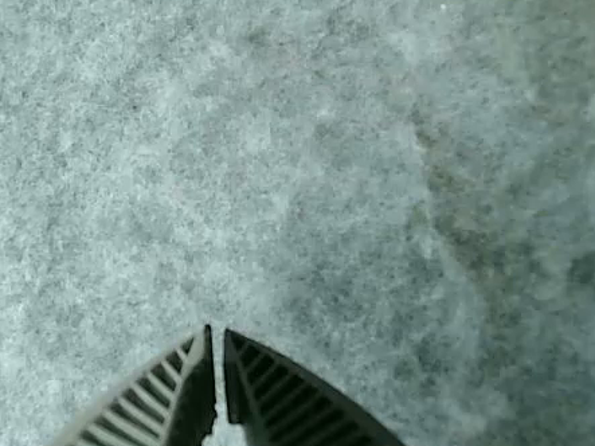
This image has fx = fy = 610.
Prompt: the point at 543,337 further than 200 millimeters from cam
(yes/no)
Response: No

Prompt: Which is closer to the camera if you compare the point at 12,430 and the point at 468,438?
Response: The point at 468,438 is nearer the lens.

Prompt: From this vantage point, how far off is the point at 403,379 in mm?
Response: Somewhere near 141 millimeters.

Prompt: Depth estimate for the point at 519,22, please. In mm, please.
Response: About 144 millimeters.

